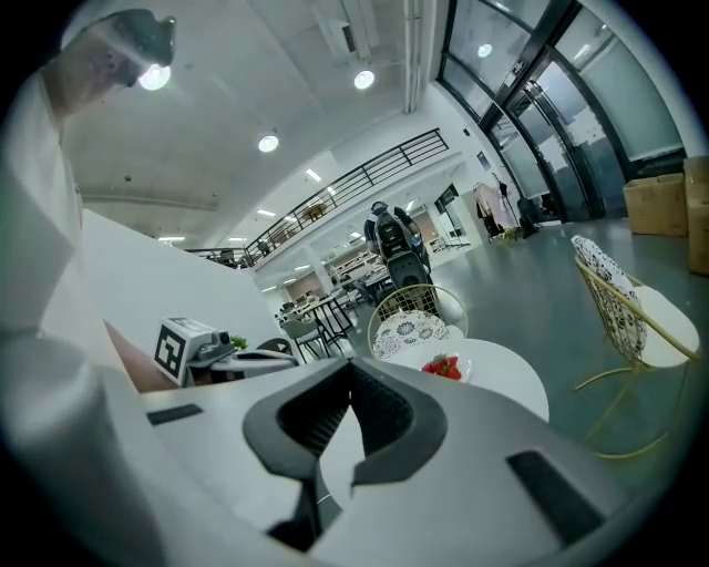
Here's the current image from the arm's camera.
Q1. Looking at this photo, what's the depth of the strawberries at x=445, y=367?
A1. 0.3 metres

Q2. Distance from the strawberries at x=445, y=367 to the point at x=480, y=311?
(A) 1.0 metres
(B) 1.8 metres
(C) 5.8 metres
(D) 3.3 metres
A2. B

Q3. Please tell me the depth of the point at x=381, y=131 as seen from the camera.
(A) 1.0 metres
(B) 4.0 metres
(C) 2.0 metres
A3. B

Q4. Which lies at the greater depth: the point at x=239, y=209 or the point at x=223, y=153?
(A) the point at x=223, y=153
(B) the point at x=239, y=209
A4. B

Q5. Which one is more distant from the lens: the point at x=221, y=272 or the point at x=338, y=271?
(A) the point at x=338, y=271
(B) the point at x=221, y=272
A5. A

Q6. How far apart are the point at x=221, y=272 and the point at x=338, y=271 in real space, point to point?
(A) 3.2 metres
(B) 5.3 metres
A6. A

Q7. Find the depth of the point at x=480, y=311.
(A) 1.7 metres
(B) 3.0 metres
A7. A

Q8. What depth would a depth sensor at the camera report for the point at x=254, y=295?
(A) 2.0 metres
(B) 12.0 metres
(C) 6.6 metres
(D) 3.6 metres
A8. D

